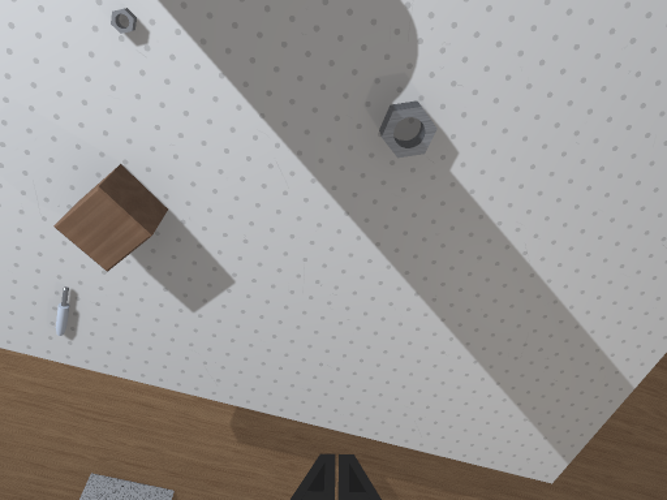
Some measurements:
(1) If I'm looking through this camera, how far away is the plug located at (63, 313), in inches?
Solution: 16.3 in.
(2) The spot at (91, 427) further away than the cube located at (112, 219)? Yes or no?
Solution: Yes.
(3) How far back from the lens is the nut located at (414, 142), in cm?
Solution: 35.2 cm.
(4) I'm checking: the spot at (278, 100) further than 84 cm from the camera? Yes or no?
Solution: No.
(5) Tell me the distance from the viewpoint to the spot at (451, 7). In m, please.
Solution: 0.321 m.
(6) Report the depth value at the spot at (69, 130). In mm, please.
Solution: 352 mm.
